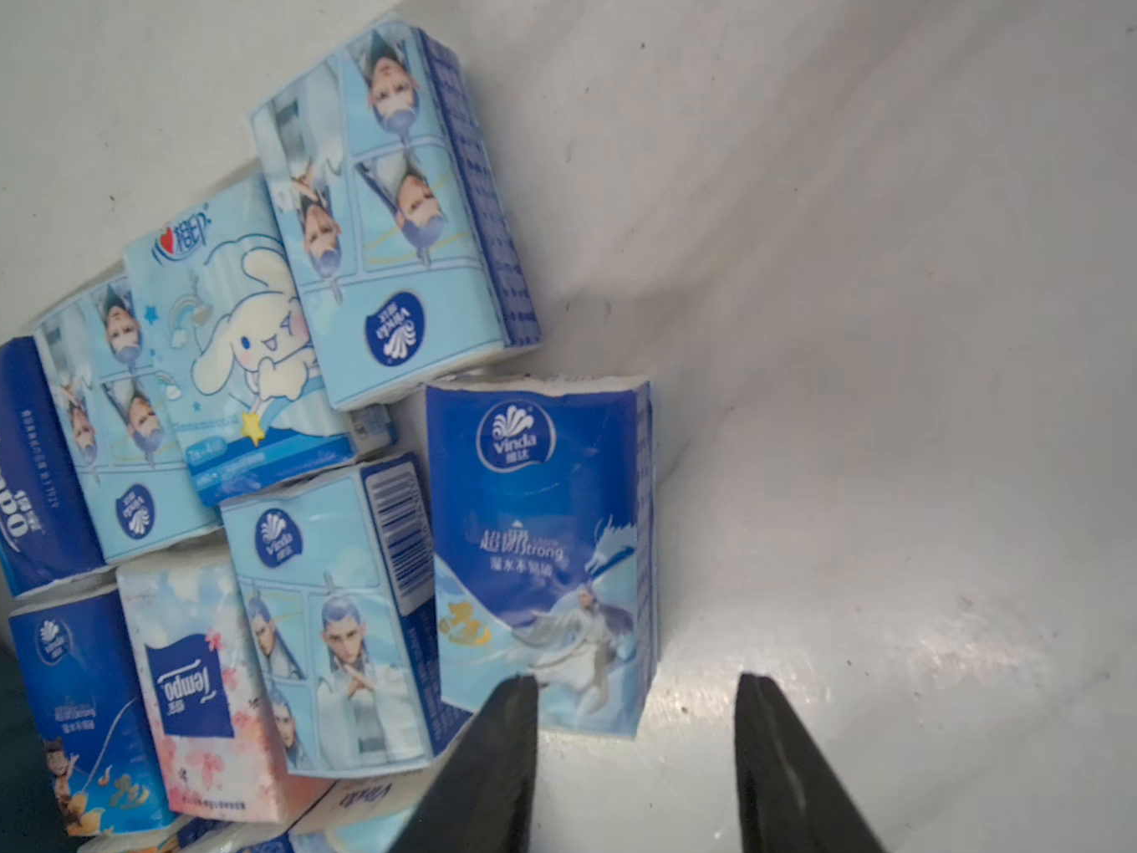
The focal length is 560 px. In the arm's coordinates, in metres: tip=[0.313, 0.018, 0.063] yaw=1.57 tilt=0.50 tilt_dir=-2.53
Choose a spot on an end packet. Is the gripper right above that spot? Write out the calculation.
End packet: at (548, 554)
Spot straight below the gripper: (696, 588)
Error right in the image ≈ -0.022 m
Error up in the image ≈ 0.018 m
Image right, in the arm's axes = (cos(yaw), sin(yaw)) = (cos(1.57), sin(1.57)) = (0.001, 1.000)
Image up, in the arm's axes = (-sin(yaw), cos(yaw)) = (-1.000, 0.001)
Move = error right × image right + error up × image up = -0.022 × (0.001, 1.000) + 0.018 × (-1.000, 0.001) = (-0.018, -0.022) m
Target = tip + move = (0.313, 0.018) + (-0.018, -0.022) = (0.295, -0.004) m
Length of the move = √((-0.018)² + (-0.022)²) = 0.028 m
Lined up (within 0.02 m)? 0.028 ≥ 0.02, so no
